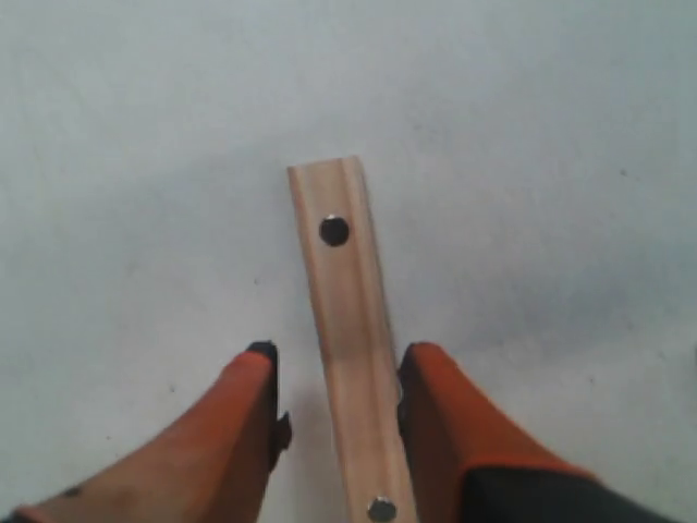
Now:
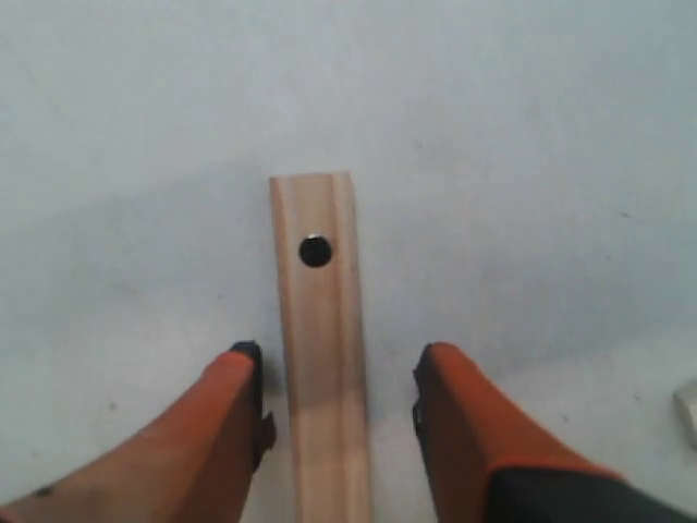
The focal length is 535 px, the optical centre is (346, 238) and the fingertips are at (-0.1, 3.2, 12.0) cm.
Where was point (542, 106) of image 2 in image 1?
[530, 80]
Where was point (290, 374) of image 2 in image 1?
[323, 347]
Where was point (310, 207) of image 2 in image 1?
[326, 192]
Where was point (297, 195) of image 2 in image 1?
[313, 181]
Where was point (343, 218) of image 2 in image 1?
[356, 200]
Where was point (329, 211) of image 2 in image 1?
[343, 194]
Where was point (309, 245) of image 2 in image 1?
[328, 226]
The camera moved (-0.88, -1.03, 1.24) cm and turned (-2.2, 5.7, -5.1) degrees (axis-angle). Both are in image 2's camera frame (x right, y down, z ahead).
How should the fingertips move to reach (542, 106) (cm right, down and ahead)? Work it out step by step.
In image 1: (530, 80)
Lens distortion: small
Without the rotation = (530, 80) rotated by (2.2, -5.7, 5.1) degrees = (488, 77)
Parallax in x = 488 - 542 = -54 px
Pixels from centre = 488 - 346 = 142 px
Depth = (focal length * move right - pixels from centre * move ahead) / parallax = (535 * (-0.88) - 142 * 1.24) / (-54) = (-470.8 - 176.08) / (-54) = -646.88 / (-54) = 12.0 cm
Right of the camera = (x - centre x) * depth / focal length = (542 - 346) * 12.0 / 535 = 4.4 cm
Down from the camera = (y - centre y) * depth / focal length = (106 - 238) * 12.0 / 535 = -3.0 cm
From the fingertips = (right, down, depth) - fingertips = (4.4, -3.0, 12.0) - (-0.1, 3.2, 12.0) = (4.5, -6.2, 0.0) cm
Between the fingers? no
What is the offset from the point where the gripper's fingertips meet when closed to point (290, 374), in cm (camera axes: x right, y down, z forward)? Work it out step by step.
In image 1: (323, 347)
Lens distortion: small
Without the rotation = (323, 347) rotated by (2.2, -5.7, 5.1) degrees = (261, 322)
Parallax in y = 322 - 374 = -52 px
Pixels from centre = 322 - 238 = 84 px
Depth = (focal length * move down - pixels from centre * move ahead) / parallax = (535 * (-1.03) - 84 * 1.24) / (-52) = (-551.05 - 104.16) / (-52) = -655.21 / (-52) = 12.6 cm
Right of the camera = (x - centre x) * depth / focal length = (290 - 346) * 12.6 / 535 = -1.3 cm
Down from the camera = (y - centre y) * depth / focal length = (374 - 238) * 12.6 / 535 = 3.2 cm
From the fingertips = (right, down, depth) - fingertips = (-1.3, 3.2, 12.6) - (-0.1, 3.2, 12.0) = (-1.2, 0.0, 0.6) cm
Between the fingers? maybe
